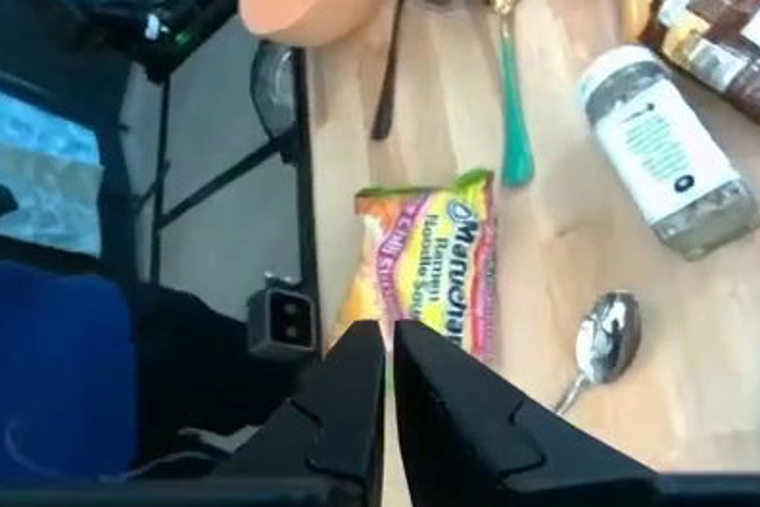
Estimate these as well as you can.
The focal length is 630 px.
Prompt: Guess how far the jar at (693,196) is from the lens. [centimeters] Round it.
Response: 28 cm

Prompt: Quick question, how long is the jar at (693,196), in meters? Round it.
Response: 0.11 m

